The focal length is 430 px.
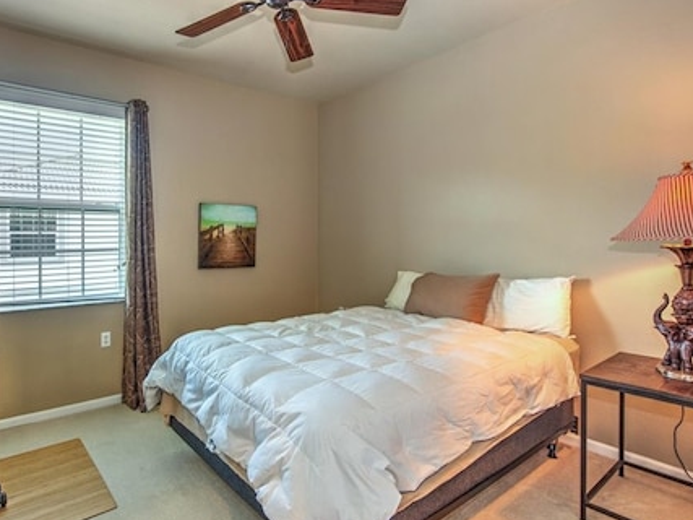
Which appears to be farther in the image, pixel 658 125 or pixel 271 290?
pixel 271 290

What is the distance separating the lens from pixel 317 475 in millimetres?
1539

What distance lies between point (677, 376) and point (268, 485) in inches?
76.5

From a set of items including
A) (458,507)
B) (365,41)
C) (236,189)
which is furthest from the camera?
(236,189)

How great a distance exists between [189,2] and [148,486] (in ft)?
9.58

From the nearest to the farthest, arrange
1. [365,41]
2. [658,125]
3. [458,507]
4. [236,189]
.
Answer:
[458,507] → [658,125] → [365,41] → [236,189]

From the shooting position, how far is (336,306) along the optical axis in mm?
4732

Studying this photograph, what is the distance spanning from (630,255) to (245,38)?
2.96m

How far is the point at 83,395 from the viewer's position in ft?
10.4

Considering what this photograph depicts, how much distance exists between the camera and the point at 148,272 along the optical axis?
3339 mm

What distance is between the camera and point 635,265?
2.87 meters

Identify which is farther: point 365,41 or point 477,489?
point 365,41

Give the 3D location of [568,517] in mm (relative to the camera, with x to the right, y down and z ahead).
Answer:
(1042, 1237, 2324)

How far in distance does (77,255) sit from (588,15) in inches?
158

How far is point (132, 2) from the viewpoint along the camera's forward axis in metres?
2.49

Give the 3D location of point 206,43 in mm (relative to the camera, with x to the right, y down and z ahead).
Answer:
(-1094, -1688, 3109)

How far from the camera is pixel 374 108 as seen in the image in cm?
424

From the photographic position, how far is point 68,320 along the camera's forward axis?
121 inches

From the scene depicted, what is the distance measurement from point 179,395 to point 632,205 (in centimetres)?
293

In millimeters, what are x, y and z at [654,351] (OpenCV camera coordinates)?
(1763, 526, 2848)

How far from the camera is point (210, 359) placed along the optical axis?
7.28 feet

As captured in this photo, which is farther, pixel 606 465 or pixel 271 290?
pixel 271 290

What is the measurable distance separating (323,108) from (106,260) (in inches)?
112
